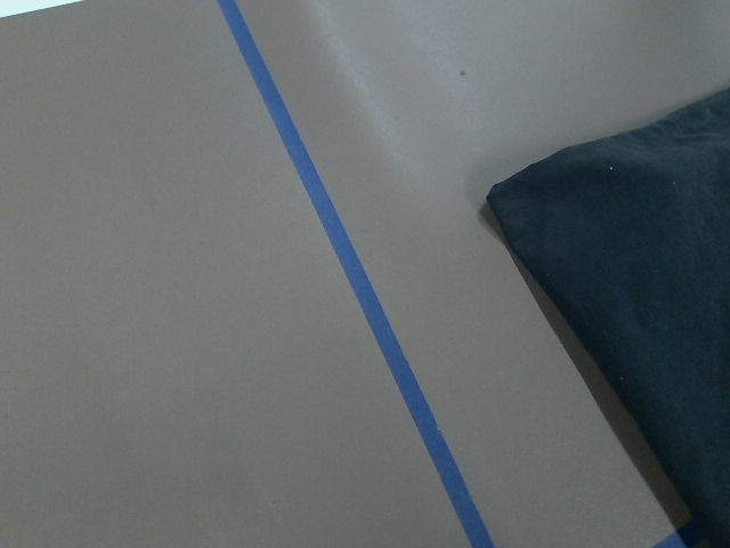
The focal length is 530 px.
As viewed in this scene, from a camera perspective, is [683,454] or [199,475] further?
[683,454]

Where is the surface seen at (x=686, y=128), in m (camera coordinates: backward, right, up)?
(-0.341, 0.207, 0.096)

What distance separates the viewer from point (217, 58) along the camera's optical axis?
12.10 inches

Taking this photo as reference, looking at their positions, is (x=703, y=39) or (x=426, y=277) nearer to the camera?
(x=426, y=277)

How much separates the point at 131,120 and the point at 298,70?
0.098m

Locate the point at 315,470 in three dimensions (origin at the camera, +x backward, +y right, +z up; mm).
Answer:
(-244, -23, -89)

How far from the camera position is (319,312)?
10.57 inches

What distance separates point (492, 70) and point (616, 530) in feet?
0.889

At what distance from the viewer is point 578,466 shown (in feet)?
0.867

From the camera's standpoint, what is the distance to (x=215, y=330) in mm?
257

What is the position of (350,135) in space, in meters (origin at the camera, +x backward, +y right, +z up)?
(-0.306, -0.009, 0.082)

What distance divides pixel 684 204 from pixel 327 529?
27.0cm

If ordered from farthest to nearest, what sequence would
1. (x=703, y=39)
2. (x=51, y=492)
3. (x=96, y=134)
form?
(x=703, y=39)
(x=96, y=134)
(x=51, y=492)

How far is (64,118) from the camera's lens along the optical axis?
280 millimetres

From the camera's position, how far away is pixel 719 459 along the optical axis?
0.268 metres

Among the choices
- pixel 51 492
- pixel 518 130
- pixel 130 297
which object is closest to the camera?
pixel 51 492

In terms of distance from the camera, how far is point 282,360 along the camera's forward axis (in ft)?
0.845

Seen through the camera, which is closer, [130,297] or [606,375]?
[130,297]

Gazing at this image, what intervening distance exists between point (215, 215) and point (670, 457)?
26.2 cm

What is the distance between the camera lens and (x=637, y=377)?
27.6cm

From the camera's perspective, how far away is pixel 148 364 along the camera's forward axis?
247 mm

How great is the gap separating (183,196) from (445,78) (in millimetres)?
175

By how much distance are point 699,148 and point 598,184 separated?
8.6 cm
